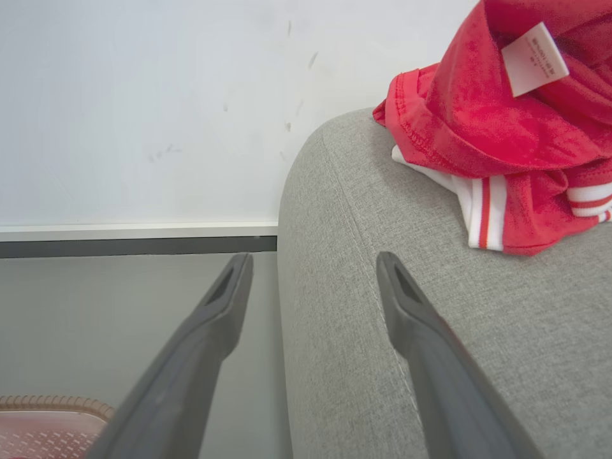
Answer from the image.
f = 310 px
1. what is distance between the point at (461, 267) and the white wall near (108, 95)
Answer in a sentence.
My estimate is 0.482 metres.
2. So how far away from us is the point at (389, 125) in this picture? Tell me briefly.
Maybe 0.204 metres.
